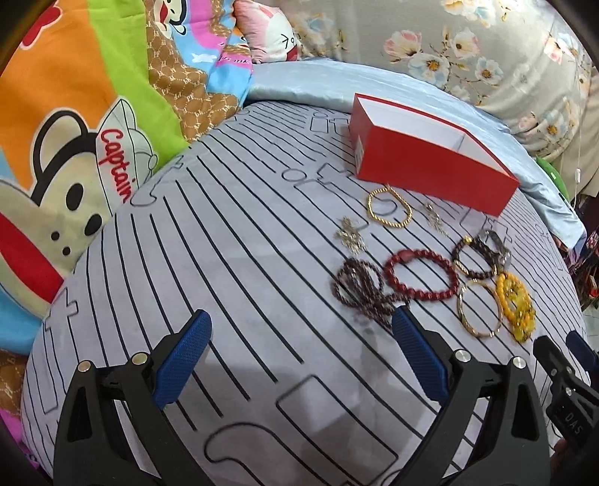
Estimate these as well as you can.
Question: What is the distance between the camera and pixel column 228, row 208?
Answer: 19.2 cm

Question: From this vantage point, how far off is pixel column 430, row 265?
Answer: 17.4 cm

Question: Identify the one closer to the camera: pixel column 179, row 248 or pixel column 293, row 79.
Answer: pixel column 179, row 248

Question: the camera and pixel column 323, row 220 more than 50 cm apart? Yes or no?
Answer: no

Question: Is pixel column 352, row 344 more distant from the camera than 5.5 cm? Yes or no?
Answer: yes

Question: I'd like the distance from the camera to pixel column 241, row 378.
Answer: 10.8 cm

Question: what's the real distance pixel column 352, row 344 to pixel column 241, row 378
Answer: 6.8 cm

